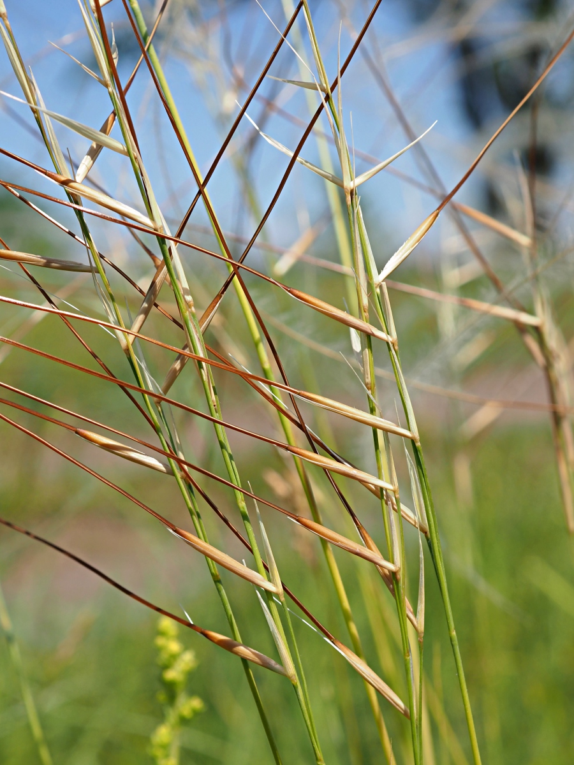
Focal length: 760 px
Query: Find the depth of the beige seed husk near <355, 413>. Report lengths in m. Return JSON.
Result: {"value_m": 0.080}
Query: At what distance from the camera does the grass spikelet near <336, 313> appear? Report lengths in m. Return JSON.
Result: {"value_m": 0.079}
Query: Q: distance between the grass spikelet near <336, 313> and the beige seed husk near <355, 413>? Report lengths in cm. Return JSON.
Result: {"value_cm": 1.1}
